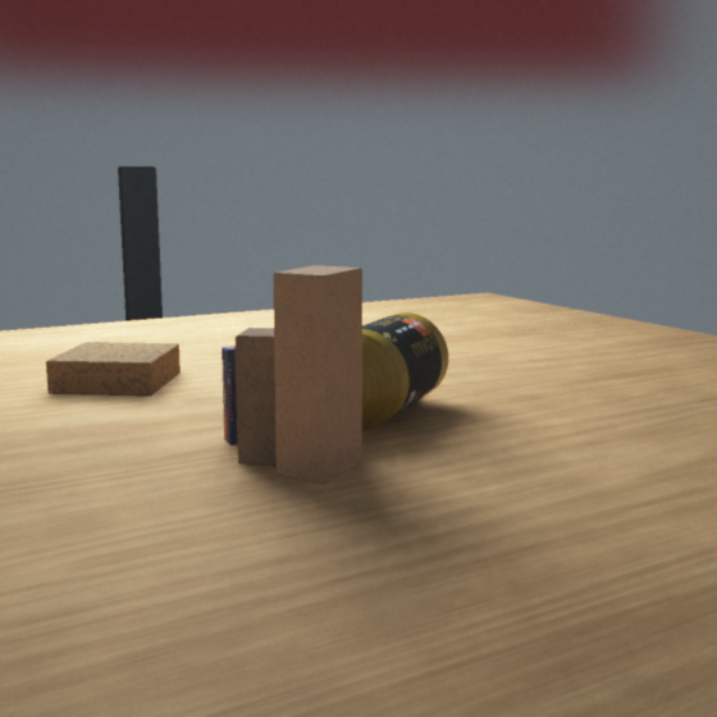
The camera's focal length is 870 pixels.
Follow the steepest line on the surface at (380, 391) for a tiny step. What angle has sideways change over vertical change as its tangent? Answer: About 2°
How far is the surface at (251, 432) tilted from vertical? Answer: About 0°
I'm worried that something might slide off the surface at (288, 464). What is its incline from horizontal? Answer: About 90°
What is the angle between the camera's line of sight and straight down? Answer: About 78°
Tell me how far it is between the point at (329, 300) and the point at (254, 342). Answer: About 6 centimetres
